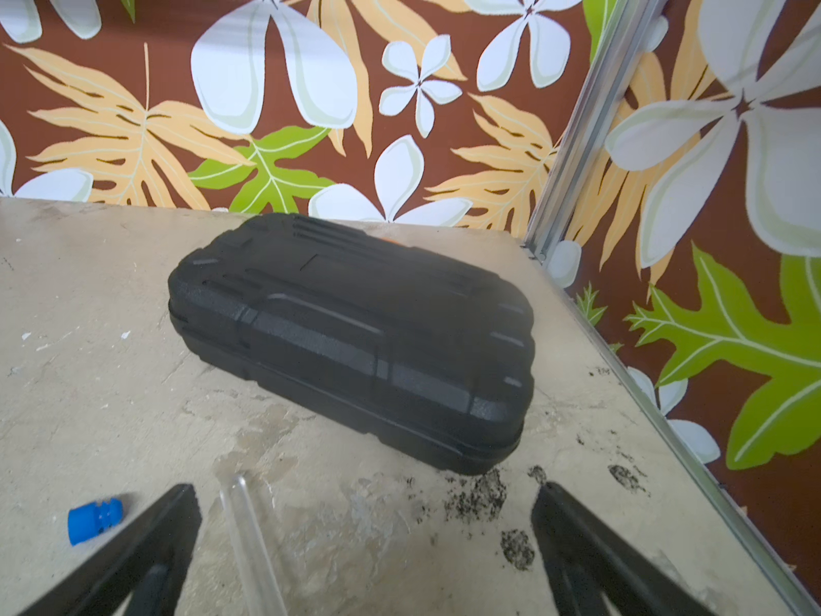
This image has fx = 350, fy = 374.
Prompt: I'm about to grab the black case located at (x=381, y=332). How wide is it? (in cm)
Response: 13.7cm

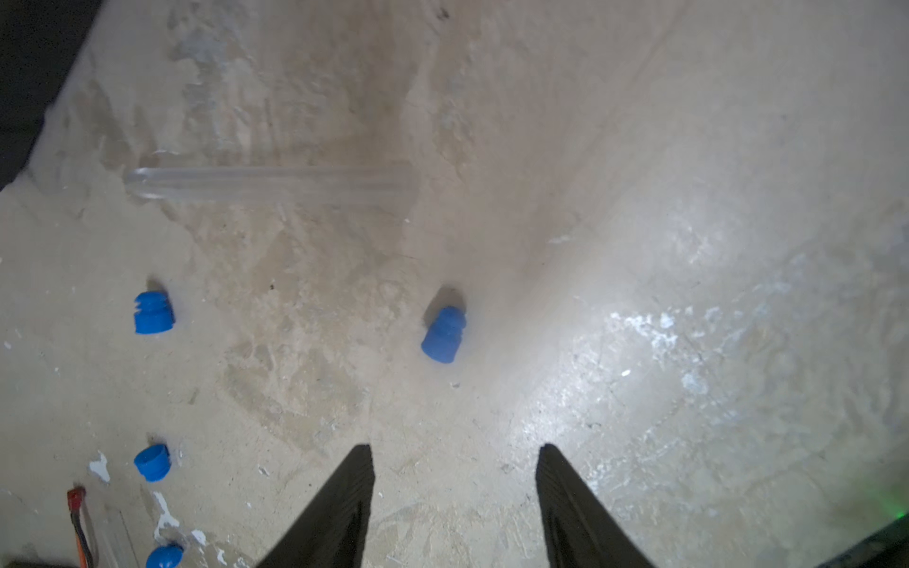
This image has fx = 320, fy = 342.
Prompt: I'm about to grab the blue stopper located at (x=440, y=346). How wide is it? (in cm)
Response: 1.5cm

